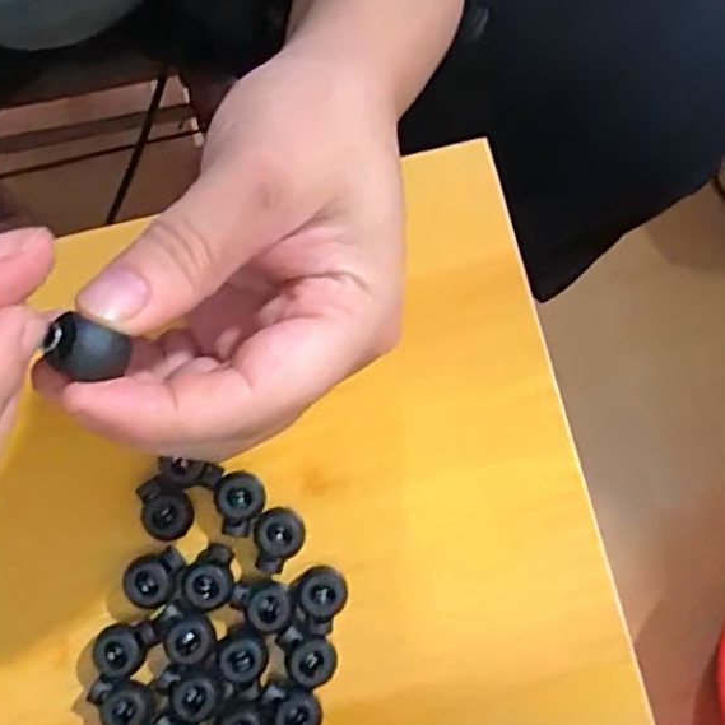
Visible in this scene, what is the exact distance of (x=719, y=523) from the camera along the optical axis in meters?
0.876

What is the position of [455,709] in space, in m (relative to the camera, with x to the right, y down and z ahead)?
(0.031, 0.118, 0.267)

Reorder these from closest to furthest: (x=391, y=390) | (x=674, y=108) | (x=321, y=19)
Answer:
(x=321, y=19)
(x=391, y=390)
(x=674, y=108)

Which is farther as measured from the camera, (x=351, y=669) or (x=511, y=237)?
(x=511, y=237)

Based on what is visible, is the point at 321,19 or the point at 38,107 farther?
the point at 38,107

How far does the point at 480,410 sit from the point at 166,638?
13.6 centimetres

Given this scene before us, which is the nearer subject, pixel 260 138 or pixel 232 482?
pixel 260 138

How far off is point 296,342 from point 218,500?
111 mm

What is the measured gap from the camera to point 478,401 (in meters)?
0.295

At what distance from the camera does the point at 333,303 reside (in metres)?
0.182

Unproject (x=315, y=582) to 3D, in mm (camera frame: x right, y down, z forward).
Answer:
(-16, 75, 268)

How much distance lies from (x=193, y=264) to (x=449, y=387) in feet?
0.474

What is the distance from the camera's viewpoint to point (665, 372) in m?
0.912

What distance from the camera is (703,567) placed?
87.5 cm

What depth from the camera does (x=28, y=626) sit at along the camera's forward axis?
272 millimetres

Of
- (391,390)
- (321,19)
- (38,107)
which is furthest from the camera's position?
(38,107)

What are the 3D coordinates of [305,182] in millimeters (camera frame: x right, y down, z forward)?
(-13, -41, 183)

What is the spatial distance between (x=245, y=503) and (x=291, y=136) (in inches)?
5.32

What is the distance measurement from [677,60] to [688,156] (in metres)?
0.045

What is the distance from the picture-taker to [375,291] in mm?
187

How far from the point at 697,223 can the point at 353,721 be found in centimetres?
71.6

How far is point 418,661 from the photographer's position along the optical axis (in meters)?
0.269

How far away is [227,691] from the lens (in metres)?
0.266
